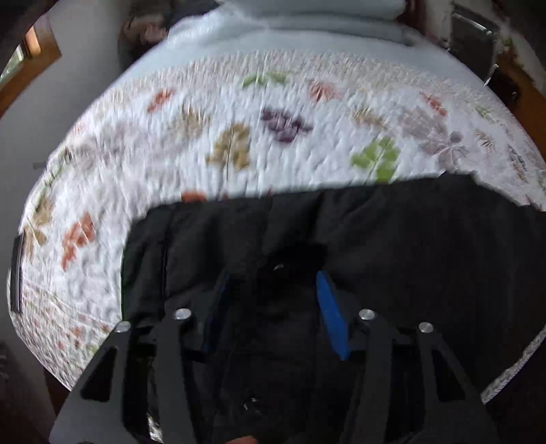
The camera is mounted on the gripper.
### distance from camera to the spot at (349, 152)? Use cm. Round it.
Roughly 24 cm from the viewpoint.

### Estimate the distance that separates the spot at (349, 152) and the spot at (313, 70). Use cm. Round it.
Somewhere around 27 cm.

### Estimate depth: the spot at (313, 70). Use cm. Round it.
It's 36 cm away.

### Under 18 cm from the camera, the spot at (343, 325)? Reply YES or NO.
YES

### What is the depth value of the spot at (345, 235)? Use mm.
Approximately 138 mm.

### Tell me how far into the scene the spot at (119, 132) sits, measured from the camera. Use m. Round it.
It's about 0.28 m away.

